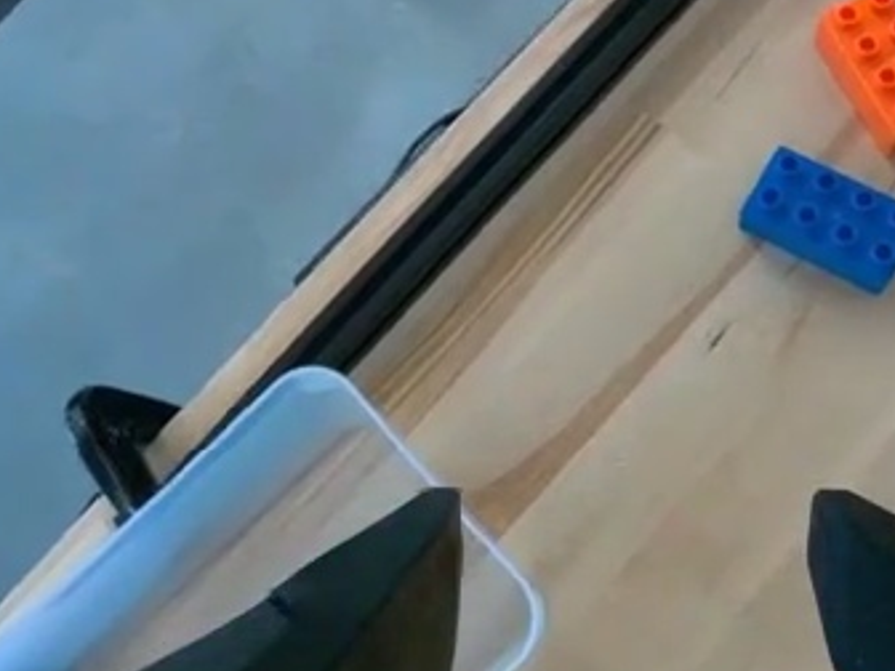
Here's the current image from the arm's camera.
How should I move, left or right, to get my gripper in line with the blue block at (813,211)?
right
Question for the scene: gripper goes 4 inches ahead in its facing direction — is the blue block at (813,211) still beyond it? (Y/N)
Y
